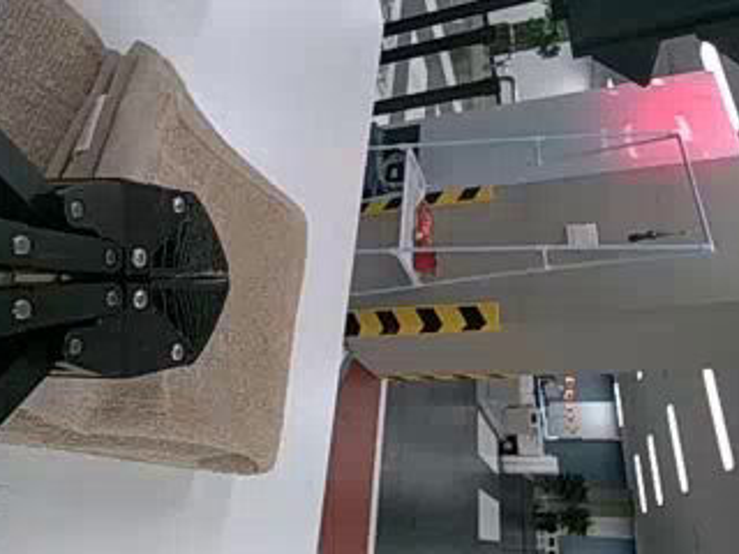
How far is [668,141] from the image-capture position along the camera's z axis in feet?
7.098

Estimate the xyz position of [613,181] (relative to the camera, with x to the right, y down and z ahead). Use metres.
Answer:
(1.075, -0.423, 2.146)

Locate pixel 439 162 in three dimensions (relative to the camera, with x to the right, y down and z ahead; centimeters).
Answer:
(36.0, -58.1, 253.0)

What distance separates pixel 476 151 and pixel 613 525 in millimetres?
12120

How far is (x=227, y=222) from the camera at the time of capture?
283mm

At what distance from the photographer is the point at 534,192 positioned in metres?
2.265

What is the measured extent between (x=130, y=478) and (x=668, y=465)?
29.982ft

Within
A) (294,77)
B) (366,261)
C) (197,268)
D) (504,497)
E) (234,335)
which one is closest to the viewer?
(197,268)

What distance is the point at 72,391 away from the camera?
0.186m

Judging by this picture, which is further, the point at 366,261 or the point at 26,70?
the point at 366,261

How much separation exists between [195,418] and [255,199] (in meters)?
0.131

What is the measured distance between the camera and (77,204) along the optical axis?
141 millimetres

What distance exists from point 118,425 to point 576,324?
6.710ft

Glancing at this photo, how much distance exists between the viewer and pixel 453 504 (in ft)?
15.119

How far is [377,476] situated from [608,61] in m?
2.384

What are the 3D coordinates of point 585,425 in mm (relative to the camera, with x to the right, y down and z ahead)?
(5410, 3730, 12246)

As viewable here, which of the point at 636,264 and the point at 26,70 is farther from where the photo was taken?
the point at 636,264

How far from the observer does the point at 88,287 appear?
0.143m

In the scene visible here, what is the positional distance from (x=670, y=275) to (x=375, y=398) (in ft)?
5.657

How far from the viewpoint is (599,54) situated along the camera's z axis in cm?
181.6

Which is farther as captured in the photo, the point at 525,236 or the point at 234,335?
the point at 525,236

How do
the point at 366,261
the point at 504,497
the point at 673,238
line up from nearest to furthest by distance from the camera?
the point at 673,238 → the point at 366,261 → the point at 504,497

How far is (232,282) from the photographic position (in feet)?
0.920
